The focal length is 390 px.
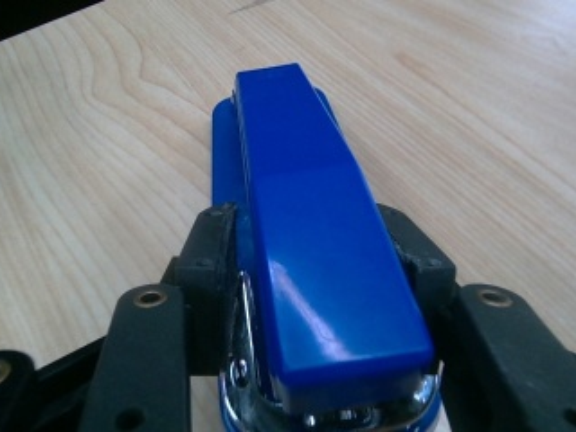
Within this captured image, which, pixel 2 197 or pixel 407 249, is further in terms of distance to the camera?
pixel 2 197

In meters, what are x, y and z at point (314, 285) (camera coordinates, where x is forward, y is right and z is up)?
(0.068, 0.004, -0.012)

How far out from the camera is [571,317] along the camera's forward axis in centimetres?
11.8

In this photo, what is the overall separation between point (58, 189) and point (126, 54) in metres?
0.093

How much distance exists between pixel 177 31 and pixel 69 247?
0.461 feet

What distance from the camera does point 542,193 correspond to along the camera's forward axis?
0.143m

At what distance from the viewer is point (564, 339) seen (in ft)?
0.376

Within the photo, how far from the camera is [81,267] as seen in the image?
13.4 cm

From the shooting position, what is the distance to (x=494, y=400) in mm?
53

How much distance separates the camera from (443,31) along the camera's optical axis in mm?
203

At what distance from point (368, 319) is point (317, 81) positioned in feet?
0.476

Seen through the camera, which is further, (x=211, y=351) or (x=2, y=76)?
(x=2, y=76)

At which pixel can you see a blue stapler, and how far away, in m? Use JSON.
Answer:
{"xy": [310, 207], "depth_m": 0.082}

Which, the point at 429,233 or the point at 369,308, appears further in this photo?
the point at 429,233

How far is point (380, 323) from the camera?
6.3cm

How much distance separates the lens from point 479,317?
0.212 ft

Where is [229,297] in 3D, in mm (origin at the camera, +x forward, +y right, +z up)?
(77, -12, -16)
